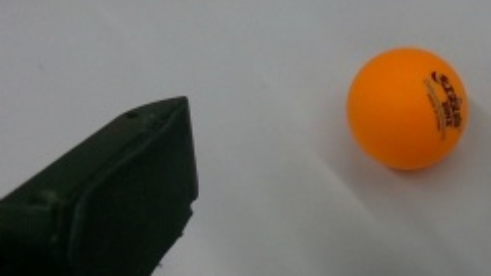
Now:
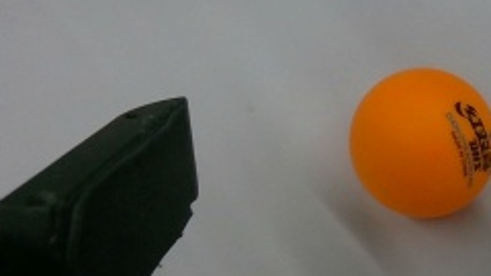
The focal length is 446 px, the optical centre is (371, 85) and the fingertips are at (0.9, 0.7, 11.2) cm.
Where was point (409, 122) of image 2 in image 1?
[394, 88]
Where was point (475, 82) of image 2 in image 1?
[450, 60]
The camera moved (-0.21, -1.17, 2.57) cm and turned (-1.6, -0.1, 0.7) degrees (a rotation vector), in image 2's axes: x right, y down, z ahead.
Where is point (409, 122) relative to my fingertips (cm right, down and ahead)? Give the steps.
Match in image 1: (394, 88)
Lens distortion: small
With the camera's turn undone = (394, 88) rotated by (1.6, 0.1, -0.7) degrees = (395, 75)
Parallax in y = 75 − 122 = -47 px
Pixels from centre = 75 − 85 = -10 px
Depth = (focal length × move down − pixels from centre × move ahead) ÷ parallax = (446 × (-1.17) − (-10) × 2.57) ÷ (-47) = (-521.82 − (-25.7)) ÷ (-47) = -496.12 ÷ (-47) = 10.6 cm
Right of the camera = (x − centre x) × depth ÷ focal length = (409 − 371) × 10.6 ÷ 446 = 0.9 cm
Down from the camera = (y − centre y) × depth ÷ focal length = (122 − 85) × 10.6 ÷ 446 = 0.9 cm
Offset = (right, down, depth) − fingertips = (0.9, 0.9, 10.6) − (0.9, 0.7, 11.2) = (0.0, 0.2, -0.6) cm
Between the fingers? yes
